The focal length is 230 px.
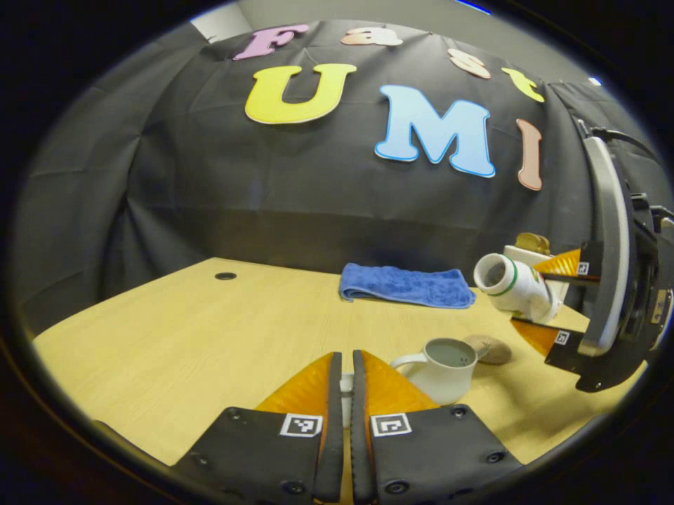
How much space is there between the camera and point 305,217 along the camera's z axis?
2.060ft

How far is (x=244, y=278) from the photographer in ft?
1.834

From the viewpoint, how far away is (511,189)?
1.795 ft

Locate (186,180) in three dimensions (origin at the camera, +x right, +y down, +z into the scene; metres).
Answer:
(-0.508, -0.276, 0.587)

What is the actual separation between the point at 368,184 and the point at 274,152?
11.89 inches

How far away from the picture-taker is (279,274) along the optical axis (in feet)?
2.035

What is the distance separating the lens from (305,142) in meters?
0.580

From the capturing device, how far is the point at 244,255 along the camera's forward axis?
2.240ft

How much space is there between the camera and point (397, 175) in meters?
0.586

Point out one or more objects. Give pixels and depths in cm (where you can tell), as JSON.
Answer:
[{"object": "bottle", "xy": [514, 285], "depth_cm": 17.1}, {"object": "white teapot lid", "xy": [346, 390]}, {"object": "folded blue cloth", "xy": [406, 286], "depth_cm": 53.4}, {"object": "round brown coaster", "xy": [489, 348], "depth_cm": 27.9}]

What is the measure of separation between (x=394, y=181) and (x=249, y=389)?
62.6cm

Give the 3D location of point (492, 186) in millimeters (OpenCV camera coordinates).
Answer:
(496, -244, 556)

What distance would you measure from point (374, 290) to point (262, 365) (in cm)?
33.4

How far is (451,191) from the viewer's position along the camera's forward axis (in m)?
0.579

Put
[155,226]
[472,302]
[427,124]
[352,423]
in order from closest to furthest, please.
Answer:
[352,423], [472,302], [427,124], [155,226]

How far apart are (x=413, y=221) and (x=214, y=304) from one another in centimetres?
56.0

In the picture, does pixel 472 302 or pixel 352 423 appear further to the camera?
pixel 472 302

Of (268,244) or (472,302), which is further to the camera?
(268,244)
